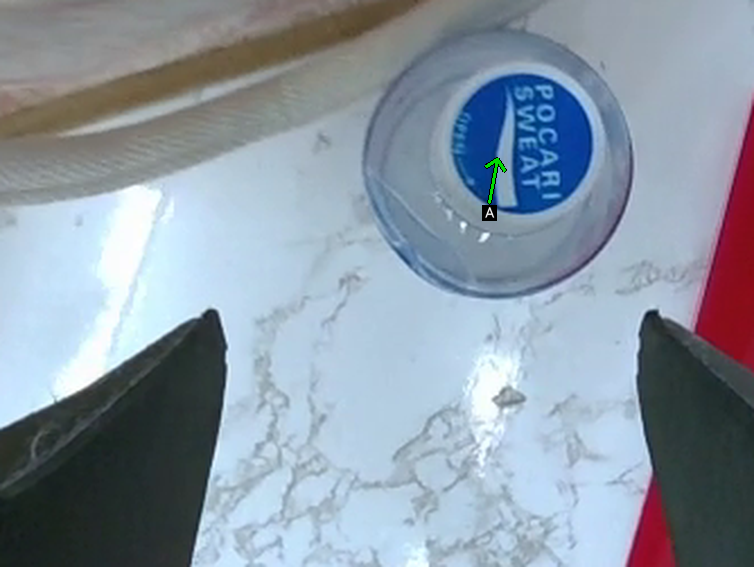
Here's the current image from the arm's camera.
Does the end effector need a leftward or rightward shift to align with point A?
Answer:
Right!
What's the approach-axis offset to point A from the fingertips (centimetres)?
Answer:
2.5 cm more.
